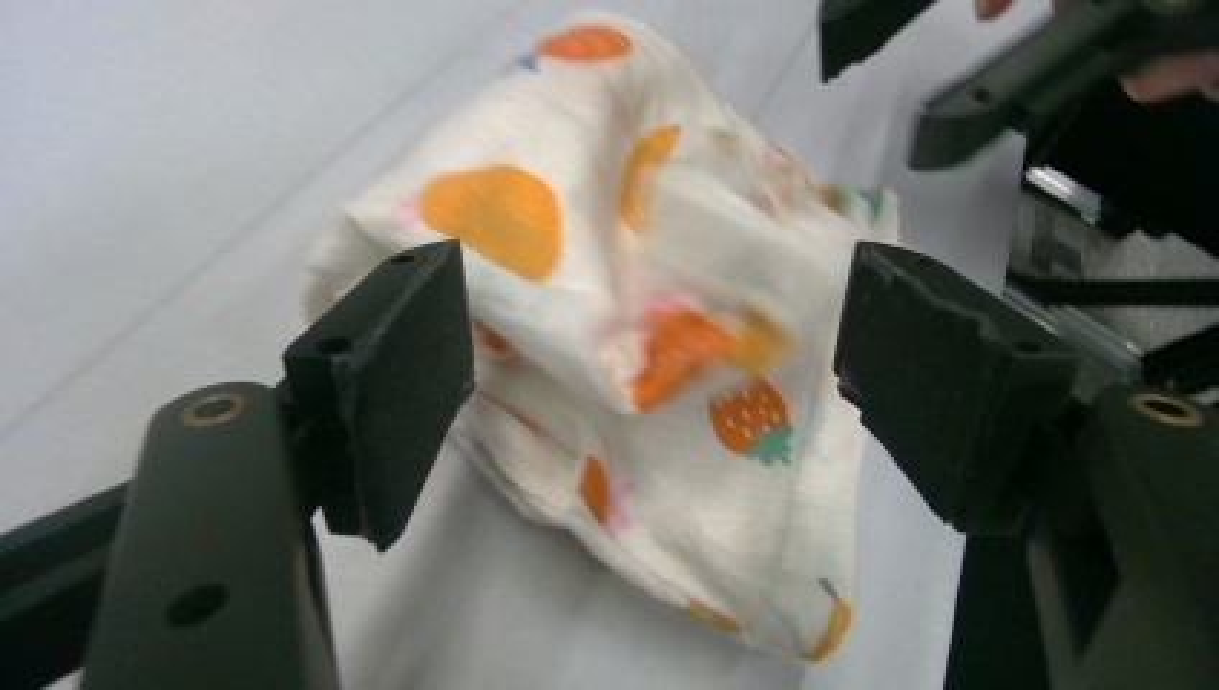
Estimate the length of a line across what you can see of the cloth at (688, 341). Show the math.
Real span ≈ 13.4 cm
Edges: (414, 153), (858, 457)
Span in the image = √((858 − 414)² + (457 − 153)²) = 538 px
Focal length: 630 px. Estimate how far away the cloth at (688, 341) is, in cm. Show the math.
Distance from the camera = focal length × real span / span in the image = 630 × 13.4 / 538 = 15.7 cm
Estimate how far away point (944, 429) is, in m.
0.073
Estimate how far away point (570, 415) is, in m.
0.129
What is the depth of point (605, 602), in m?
0.137
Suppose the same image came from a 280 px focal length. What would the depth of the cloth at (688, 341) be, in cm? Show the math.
Distance from the camera = focal length × real span / span in the image = 280 × 13.4 / 538 = 7.0 cm
